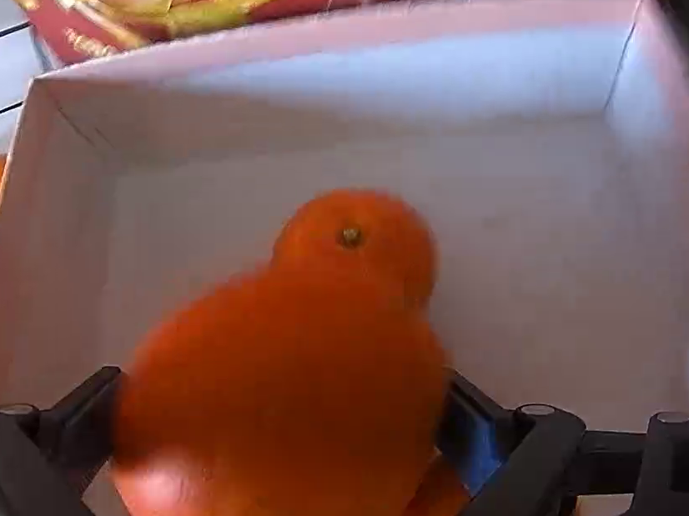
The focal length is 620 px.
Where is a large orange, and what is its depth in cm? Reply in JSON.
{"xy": [279, 412], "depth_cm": 10.3}
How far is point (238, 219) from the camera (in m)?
0.222
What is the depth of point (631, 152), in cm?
18.4
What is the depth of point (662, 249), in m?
0.167
